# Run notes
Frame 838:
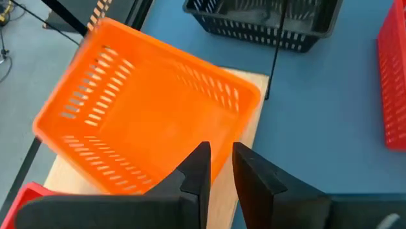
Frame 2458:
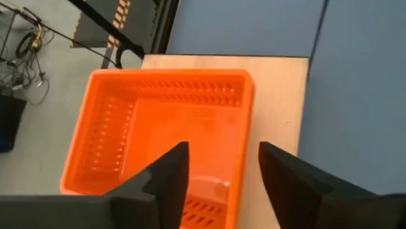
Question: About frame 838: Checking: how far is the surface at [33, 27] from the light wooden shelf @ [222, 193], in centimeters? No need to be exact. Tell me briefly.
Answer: My estimate is 208 cm.

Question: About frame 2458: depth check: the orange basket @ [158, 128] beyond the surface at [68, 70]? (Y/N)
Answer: N

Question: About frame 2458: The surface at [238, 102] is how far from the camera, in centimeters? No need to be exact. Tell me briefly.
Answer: Its depth is about 20 cm.

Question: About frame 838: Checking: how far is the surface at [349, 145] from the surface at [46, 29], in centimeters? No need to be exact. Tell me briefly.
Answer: The distance is about 202 cm.

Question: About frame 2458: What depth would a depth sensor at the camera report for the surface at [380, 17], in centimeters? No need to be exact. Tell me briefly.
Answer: Somewhere near 23 cm.

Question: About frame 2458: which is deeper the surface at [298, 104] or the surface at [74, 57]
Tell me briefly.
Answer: The surface at [74, 57] is deeper.

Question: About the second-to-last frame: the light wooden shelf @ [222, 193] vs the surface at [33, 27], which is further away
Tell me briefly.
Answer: The surface at [33, 27] is the farther one.

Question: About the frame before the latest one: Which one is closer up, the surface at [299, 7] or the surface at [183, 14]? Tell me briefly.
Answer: The closer one is the surface at [299, 7].

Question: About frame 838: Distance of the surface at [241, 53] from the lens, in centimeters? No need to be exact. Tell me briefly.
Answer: About 26 cm.

